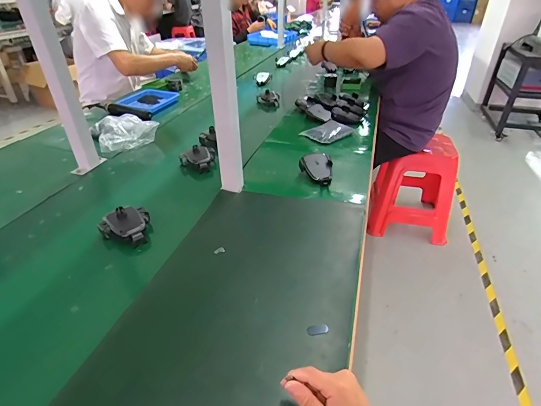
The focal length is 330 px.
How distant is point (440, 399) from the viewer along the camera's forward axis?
48.42 inches

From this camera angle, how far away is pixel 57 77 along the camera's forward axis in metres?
0.75

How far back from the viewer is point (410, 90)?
4.155ft

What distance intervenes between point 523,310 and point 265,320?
1.30 meters

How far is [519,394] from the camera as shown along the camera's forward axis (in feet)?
3.51

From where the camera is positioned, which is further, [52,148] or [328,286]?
[52,148]

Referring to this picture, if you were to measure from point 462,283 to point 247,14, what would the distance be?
2.12 metres

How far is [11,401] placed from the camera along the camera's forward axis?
0.53 metres

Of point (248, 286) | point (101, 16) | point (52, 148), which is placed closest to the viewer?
point (248, 286)

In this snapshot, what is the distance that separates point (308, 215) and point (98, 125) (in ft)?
2.40

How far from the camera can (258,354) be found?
17.58 inches

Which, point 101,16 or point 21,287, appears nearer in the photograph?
point 21,287

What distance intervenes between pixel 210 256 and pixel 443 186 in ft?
4.46

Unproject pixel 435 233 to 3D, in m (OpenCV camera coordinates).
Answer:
(0.779, 0.146, 1.563)

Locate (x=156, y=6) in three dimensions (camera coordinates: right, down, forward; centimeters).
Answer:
(-50.6, -86.8, 146.5)

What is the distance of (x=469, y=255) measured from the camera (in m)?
1.54

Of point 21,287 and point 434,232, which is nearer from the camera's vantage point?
point 21,287

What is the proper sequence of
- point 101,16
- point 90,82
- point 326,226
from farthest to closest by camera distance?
point 90,82 > point 101,16 > point 326,226

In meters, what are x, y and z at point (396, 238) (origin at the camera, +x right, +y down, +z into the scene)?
(0.604, 0.172, 1.584)

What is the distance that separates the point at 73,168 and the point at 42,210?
220 mm

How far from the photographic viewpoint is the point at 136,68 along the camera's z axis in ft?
4.43

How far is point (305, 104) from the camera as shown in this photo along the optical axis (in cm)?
115.3

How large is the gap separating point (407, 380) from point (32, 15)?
1.60 metres
